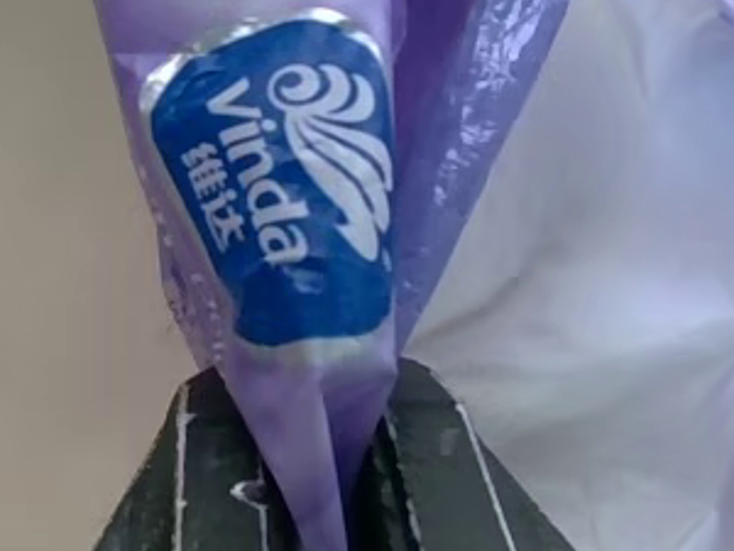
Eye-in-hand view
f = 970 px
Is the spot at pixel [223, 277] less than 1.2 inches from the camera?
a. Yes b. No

b.

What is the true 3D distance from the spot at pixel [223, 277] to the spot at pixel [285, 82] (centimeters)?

1.5 centimeters.

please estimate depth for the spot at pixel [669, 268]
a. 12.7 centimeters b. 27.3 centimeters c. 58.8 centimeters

a.

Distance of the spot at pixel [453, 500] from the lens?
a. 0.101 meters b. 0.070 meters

b.

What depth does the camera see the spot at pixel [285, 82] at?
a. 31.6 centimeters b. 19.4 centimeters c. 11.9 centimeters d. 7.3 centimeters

d.

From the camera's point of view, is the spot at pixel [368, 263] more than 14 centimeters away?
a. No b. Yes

a.

